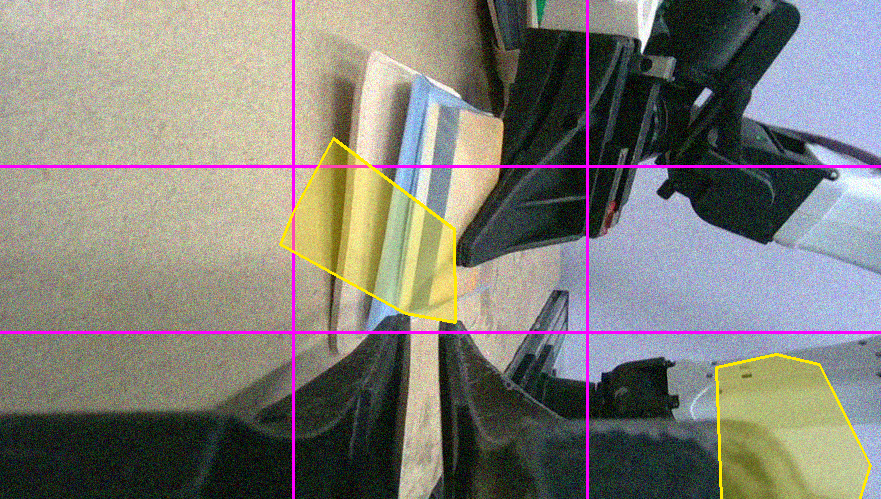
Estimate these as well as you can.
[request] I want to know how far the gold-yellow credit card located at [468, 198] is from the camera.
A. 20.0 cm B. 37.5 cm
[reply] A
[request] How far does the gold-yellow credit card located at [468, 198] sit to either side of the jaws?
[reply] Right 1.7 cm
